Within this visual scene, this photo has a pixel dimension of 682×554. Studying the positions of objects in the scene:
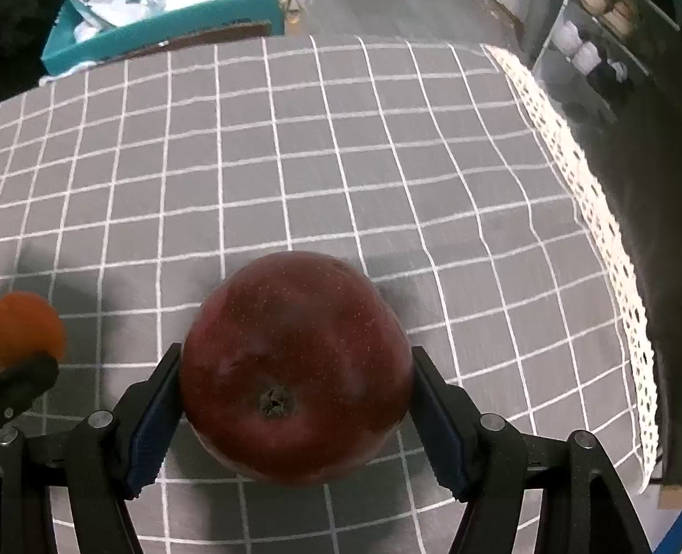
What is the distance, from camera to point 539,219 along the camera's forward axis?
0.207 m

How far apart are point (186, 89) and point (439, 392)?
26.5cm

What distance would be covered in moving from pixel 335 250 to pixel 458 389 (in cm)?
12.8

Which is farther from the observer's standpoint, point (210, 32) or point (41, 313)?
point (210, 32)

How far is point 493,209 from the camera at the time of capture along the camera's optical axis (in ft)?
0.693

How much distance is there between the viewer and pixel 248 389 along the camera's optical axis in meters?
0.079

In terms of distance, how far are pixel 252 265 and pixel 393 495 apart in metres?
0.134

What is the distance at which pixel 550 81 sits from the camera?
840 mm

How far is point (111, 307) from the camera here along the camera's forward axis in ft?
0.573

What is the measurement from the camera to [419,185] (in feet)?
0.733

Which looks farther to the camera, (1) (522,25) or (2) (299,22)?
(1) (522,25)

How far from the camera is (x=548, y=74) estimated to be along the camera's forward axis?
821 mm

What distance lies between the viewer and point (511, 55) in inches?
10.39

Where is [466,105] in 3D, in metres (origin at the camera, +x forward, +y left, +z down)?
(0.244, -0.104, -0.135)

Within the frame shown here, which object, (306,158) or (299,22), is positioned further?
(299,22)

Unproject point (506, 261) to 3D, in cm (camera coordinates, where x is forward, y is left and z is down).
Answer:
(20.3, -10.5, -0.9)

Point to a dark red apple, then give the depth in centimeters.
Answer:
(297, 369), 7.9 centimeters

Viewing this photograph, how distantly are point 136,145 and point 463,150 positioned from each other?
0.241 m

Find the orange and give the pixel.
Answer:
[24,329]
